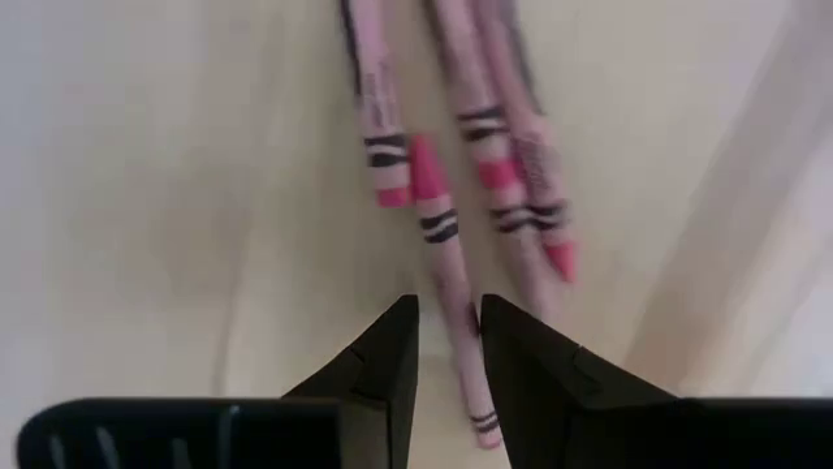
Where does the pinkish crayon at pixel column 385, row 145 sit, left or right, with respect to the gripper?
left

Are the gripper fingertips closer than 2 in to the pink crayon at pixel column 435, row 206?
yes

